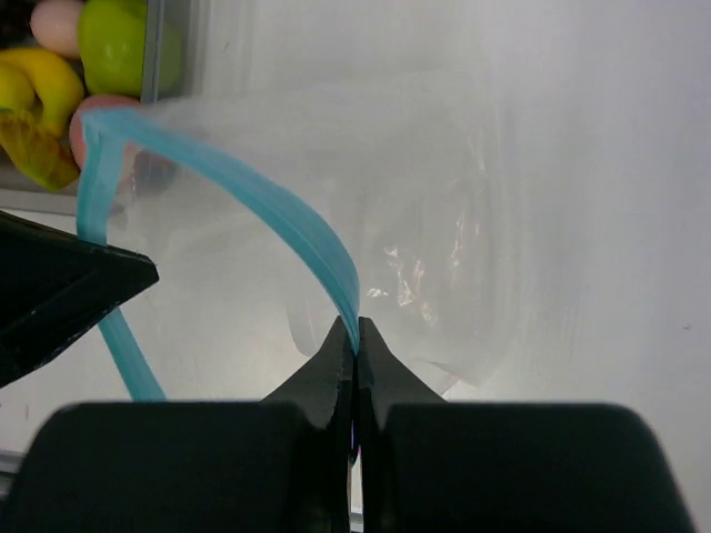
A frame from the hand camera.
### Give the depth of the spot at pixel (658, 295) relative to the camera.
0.336 m.

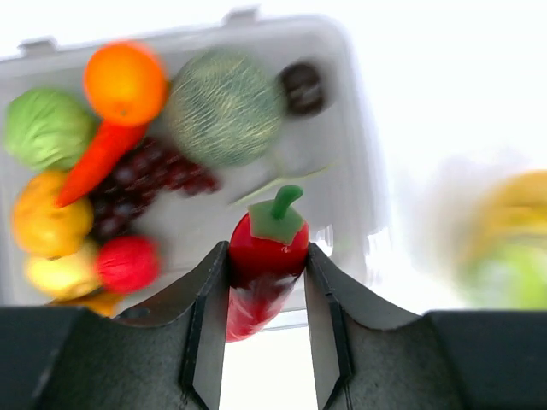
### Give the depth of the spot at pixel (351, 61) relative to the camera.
0.435 m.

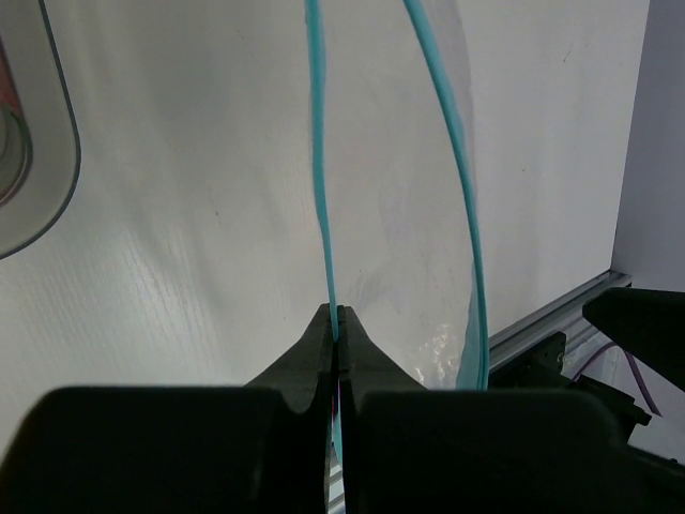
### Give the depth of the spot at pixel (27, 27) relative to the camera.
0.128 m.

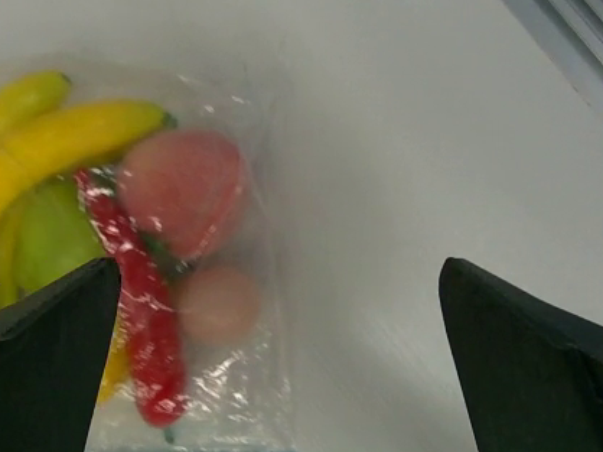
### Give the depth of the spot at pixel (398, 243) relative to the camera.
0.368 m.

